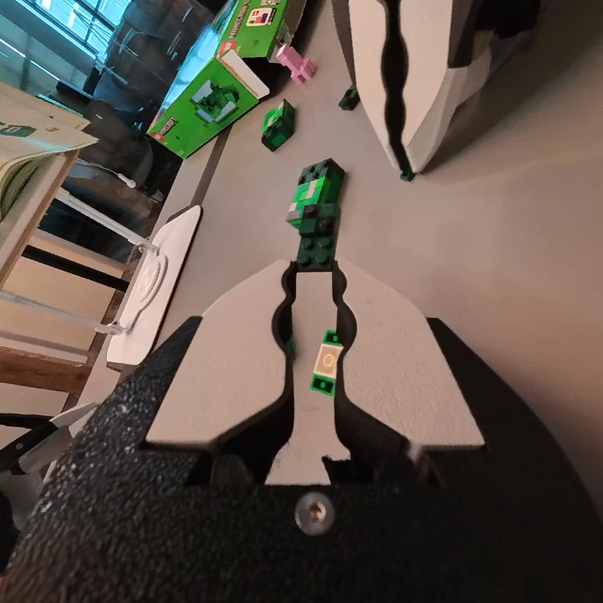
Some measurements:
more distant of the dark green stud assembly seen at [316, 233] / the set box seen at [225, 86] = set box
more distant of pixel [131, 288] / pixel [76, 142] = pixel [131, 288]
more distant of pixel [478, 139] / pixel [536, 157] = pixel [478, 139]
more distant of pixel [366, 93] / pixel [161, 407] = pixel [366, 93]
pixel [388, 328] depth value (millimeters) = 91
